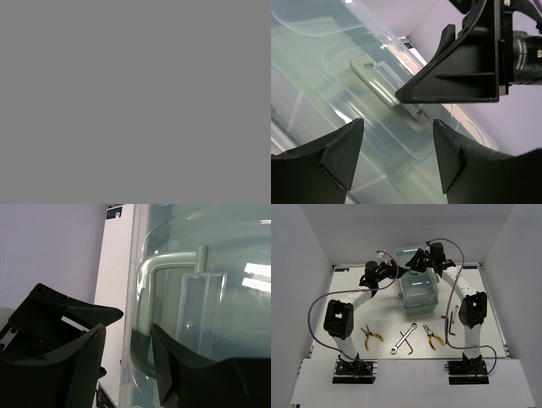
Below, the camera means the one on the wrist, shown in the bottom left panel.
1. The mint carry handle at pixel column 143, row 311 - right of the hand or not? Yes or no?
yes
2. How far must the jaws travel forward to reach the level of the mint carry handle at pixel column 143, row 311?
0.012 metres more.
